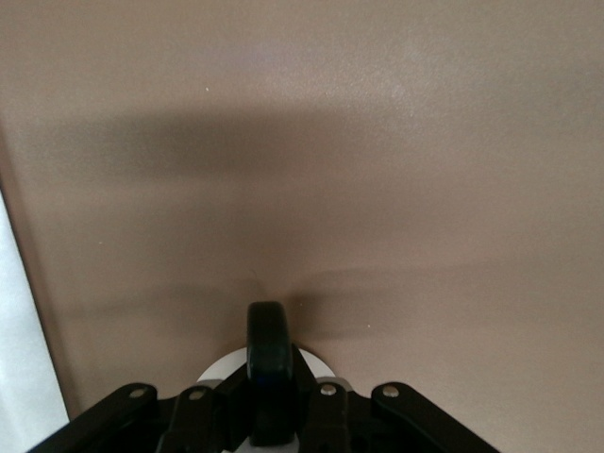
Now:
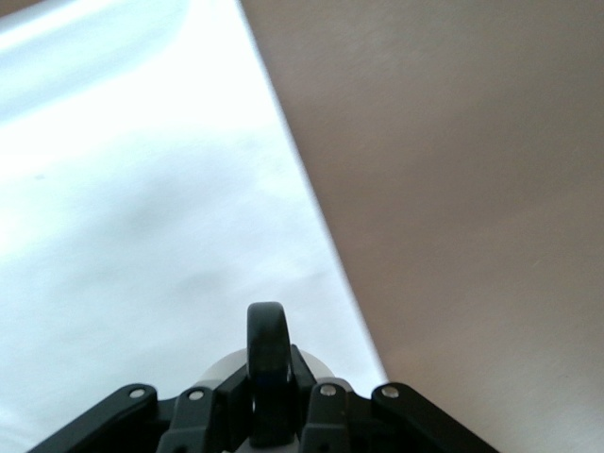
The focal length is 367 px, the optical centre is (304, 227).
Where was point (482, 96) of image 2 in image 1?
[272, 226]
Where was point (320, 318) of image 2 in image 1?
[45, 417]
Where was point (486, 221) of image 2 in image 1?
hidden
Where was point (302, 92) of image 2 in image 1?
[49, 158]
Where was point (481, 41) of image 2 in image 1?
[277, 162]
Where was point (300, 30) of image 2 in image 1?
[53, 88]
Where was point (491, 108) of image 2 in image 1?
[281, 242]
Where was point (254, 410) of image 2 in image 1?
on the gripper
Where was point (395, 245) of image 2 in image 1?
[146, 363]
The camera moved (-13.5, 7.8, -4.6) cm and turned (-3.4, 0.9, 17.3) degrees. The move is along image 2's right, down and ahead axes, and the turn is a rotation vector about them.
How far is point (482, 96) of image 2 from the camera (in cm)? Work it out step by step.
In image 1: (272, 226)
Lens distortion: small
With the camera's turn undone = (272, 226) rotated by (3.4, -0.9, -17.3) degrees = (264, 215)
Parallax in x = 264 - 482 = -218 px
Pixels from centre = 264 - 304 = -40 px
Depth = (focal length * move right - pixels from centre * move ahead) / parallax = (367 * (-13.5) - (-40) * (-4.6)) / (-218) = (-4954.5 - 184) / (-218) = -5138.5 / (-218) = 23.6 cm
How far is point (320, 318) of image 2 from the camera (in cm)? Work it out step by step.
In image 1: (45, 417)
Lens distortion: small
With the camera's turn undone = (45, 417) rotated by (3.4, -0.9, -17.3) degrees = (109, 459)
Parallax in x = 109 - 320 = -211 px
Pixels from centre = 109 - 304 = -195 px
Depth = (focal length * move right - pixels from centre * move ahead) / parallax = (367 * (-13.5) - (-195) * (-4.6)) / (-211) = (-4954.5 - 897) / (-211) = -5851.5 / (-211) = 27.7 cm
